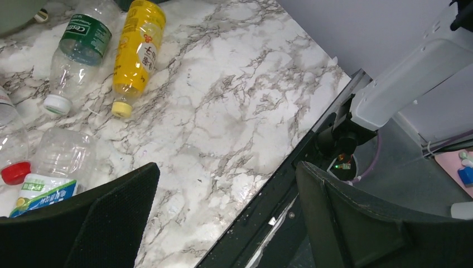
Question: Compared with the right side of the image, does the left side show more or less of the red cap at [14, 173]?
Answer: more

Question: In Hebrew reading order, which of the red cap at [14, 173] or the yellow bottle at [145, 22] would be read first?
Answer: the yellow bottle

Question: If the next step is backing off from the yellow bottle at [145, 22], which way, right or left in the camera image, should the gripper head?
Answer: right

